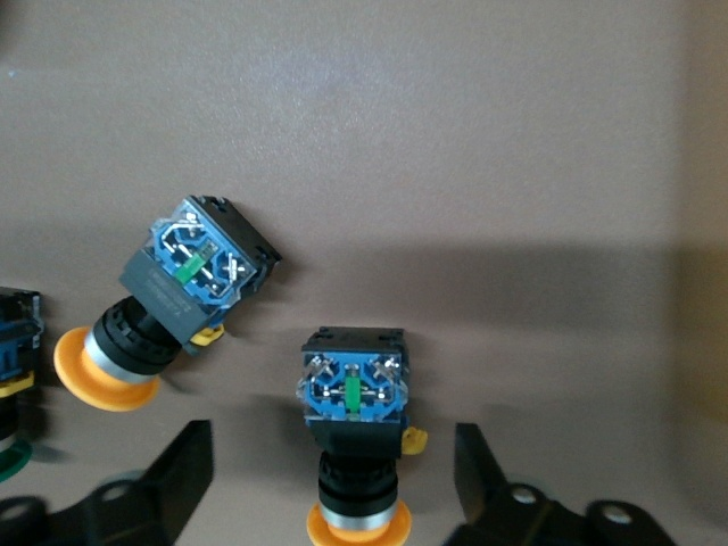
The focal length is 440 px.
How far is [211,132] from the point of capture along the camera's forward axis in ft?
0.535

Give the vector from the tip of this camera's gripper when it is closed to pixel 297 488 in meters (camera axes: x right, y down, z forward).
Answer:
(-0.019, 0.032, 0.024)

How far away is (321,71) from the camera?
0.154 m

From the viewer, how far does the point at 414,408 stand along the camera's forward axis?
0.174 meters

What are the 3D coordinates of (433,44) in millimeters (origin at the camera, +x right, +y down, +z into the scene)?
(23, -78, 148)

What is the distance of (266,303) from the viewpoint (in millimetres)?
174

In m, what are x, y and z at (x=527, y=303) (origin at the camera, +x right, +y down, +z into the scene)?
(0.059, 0.010, 0.161)

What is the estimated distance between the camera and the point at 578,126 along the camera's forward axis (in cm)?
14.7

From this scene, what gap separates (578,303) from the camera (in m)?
0.158

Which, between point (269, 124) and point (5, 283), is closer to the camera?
point (269, 124)

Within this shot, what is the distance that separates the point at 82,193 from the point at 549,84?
0.180 meters

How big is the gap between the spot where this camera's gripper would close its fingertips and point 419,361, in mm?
41

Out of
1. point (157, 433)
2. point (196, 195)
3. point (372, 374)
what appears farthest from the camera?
point (157, 433)

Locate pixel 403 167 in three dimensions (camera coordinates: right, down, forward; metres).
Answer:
(0.013, -0.038, 0.157)

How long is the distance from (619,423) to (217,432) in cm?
16.1

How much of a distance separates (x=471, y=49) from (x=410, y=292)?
87mm

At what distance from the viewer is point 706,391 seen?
157 millimetres

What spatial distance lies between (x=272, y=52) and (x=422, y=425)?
0.496 feet

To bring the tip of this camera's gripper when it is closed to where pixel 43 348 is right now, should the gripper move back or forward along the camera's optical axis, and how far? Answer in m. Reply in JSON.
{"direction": "forward", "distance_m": 0.026}

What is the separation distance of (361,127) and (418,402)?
106mm

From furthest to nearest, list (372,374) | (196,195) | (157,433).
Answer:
(157,433) → (196,195) → (372,374)

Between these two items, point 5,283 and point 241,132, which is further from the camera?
point 5,283

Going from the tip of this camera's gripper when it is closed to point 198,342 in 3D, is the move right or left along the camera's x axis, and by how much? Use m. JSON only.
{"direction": "left", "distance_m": 0.048}

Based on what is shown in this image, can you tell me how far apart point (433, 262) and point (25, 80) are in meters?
0.171

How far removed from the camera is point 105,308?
18.3cm

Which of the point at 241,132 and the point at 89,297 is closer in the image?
the point at 241,132

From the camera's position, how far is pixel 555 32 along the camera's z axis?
0.143m
